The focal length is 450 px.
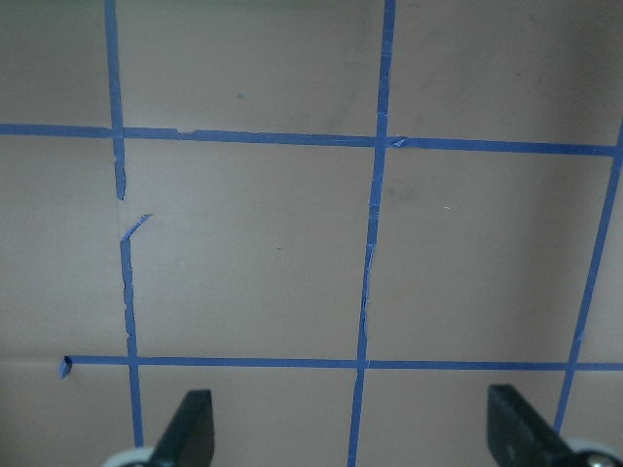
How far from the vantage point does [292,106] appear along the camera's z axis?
0.41 meters

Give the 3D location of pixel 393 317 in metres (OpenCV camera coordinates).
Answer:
(0.086, 0.087, 0.479)

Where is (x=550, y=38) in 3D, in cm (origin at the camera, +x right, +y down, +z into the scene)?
(21.5, -17.8, 40.6)

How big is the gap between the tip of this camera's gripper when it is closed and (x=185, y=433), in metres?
0.06

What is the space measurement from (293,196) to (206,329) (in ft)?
0.56

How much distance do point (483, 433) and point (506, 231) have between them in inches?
9.68

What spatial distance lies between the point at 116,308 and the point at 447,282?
34.3 centimetres

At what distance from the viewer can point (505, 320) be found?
486 millimetres

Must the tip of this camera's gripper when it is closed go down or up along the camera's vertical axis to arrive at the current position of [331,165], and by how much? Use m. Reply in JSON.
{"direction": "up", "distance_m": 0.124}

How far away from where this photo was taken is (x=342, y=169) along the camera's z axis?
433 millimetres

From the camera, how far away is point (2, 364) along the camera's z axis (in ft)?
1.57

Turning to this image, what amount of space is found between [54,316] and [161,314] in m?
0.11

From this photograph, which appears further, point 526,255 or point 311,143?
point 526,255

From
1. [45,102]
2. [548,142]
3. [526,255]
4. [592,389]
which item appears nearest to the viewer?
[45,102]

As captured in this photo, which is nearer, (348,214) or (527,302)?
(348,214)

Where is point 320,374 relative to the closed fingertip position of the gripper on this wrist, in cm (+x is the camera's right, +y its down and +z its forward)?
(-0.3, 9.5, 33.5)

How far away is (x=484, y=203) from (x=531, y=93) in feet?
0.36

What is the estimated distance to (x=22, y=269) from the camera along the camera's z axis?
0.45m

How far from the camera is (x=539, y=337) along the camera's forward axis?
19.42 inches

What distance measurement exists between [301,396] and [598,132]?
405 mm

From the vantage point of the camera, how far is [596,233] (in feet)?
1.51

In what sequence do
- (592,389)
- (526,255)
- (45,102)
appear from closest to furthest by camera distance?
(45,102)
(526,255)
(592,389)

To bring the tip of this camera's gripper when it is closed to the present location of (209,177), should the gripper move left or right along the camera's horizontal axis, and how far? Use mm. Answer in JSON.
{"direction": "left", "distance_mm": 110}

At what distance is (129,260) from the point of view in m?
0.45

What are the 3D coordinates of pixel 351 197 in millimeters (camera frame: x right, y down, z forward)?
(38, -36, 441)

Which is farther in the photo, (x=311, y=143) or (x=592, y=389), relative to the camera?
(x=592, y=389)

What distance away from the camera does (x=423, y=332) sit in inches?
19.12
